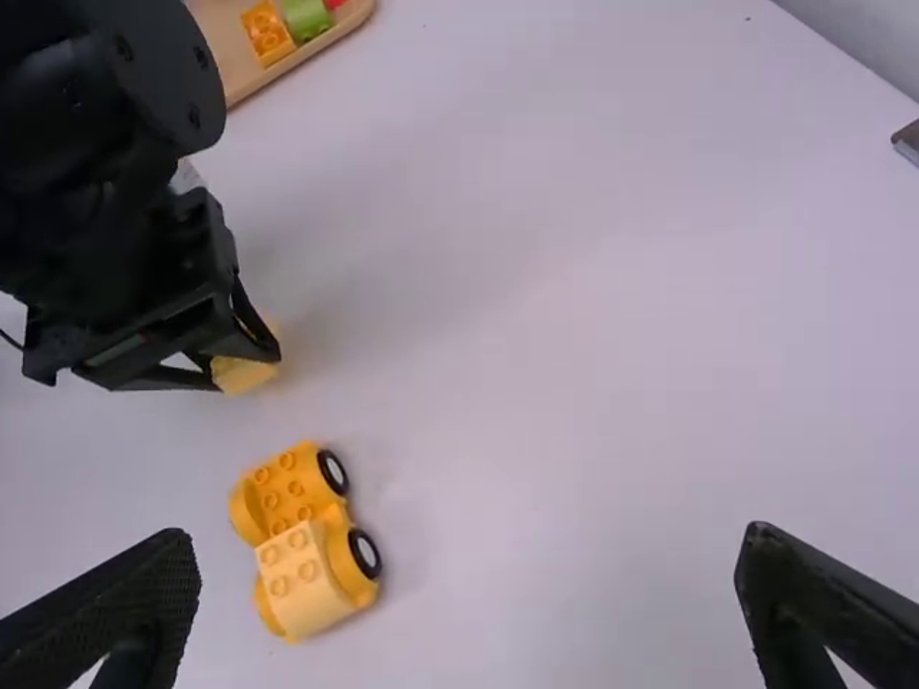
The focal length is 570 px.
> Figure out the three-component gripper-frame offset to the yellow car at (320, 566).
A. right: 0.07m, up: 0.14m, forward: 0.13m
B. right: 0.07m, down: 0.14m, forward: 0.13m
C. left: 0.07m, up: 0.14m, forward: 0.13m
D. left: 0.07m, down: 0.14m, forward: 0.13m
D
